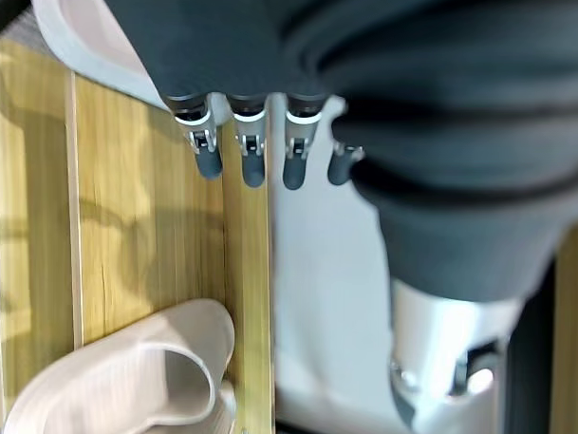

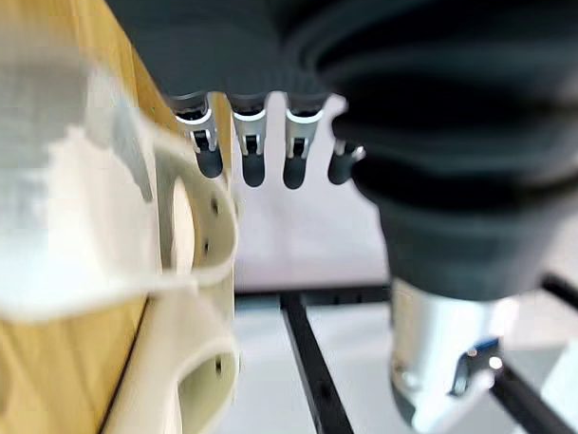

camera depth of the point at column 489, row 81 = 4.1 cm
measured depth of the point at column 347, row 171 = 14.2 cm
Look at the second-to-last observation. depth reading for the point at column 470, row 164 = 4.3 cm
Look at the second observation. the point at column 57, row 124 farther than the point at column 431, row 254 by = 6.4 cm
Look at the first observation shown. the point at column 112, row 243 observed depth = 28.5 cm
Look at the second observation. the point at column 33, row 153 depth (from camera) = 11.3 cm
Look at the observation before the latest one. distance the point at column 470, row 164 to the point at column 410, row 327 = 3.6 cm
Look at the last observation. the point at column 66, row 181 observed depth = 12.7 cm
